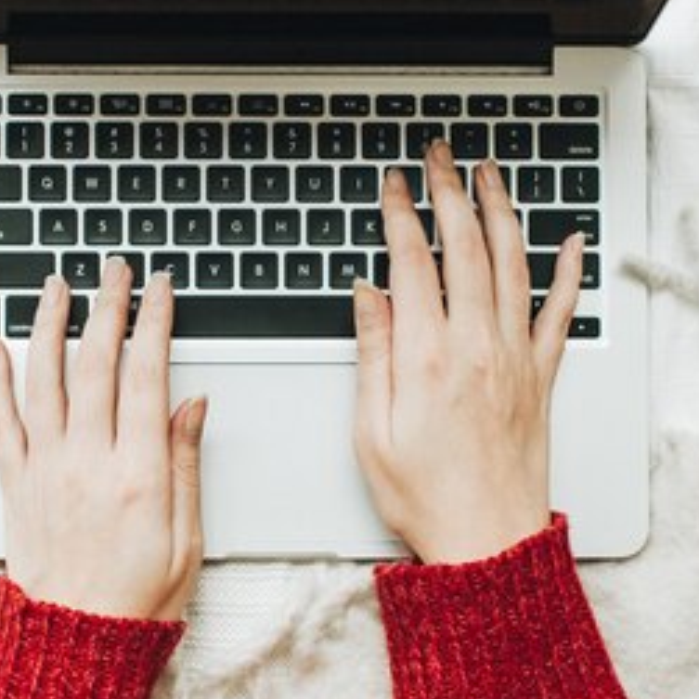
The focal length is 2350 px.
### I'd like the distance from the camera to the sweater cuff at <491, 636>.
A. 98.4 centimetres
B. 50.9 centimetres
A.

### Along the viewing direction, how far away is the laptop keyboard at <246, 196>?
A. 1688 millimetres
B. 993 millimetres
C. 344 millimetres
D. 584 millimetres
B.

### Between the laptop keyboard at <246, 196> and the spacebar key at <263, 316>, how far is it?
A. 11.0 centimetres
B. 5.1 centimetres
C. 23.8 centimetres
B.

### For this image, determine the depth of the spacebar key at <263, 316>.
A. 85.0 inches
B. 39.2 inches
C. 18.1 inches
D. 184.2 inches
B.

